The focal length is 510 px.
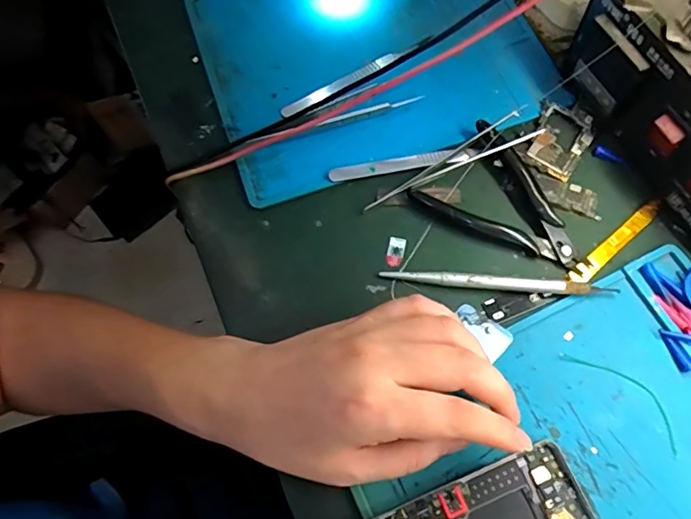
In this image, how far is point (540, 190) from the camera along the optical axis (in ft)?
1.094

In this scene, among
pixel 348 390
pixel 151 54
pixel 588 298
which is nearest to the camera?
pixel 348 390

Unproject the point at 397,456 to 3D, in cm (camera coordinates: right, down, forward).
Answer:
(2.6, 9.7, 24.9)

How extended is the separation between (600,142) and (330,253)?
203 mm

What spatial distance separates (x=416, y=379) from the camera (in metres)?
0.238

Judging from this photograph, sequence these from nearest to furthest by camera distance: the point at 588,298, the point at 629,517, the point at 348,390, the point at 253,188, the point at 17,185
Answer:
1. the point at 348,390
2. the point at 629,517
3. the point at 588,298
4. the point at 253,188
5. the point at 17,185

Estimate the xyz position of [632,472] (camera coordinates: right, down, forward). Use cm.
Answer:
(15.6, 11.5, 26.5)

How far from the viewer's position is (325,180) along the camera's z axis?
1.138 ft

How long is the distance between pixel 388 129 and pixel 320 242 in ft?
0.315

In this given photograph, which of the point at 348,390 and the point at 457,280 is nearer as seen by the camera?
the point at 348,390

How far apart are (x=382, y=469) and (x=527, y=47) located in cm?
32.3

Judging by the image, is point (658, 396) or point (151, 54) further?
point (151, 54)

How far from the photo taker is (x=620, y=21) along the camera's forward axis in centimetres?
29.1

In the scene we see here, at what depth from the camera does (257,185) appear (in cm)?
35.0

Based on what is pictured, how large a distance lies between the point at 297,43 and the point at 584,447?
337 millimetres

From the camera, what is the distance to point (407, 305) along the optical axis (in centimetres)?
26.9

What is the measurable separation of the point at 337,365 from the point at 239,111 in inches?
8.64

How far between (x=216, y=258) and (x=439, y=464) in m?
0.189

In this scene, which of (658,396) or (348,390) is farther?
(658,396)

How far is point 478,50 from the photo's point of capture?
36.9 centimetres

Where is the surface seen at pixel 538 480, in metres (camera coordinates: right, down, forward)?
(0.102, 0.117, 0.262)

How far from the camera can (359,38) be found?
1.288 ft

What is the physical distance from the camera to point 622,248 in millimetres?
316
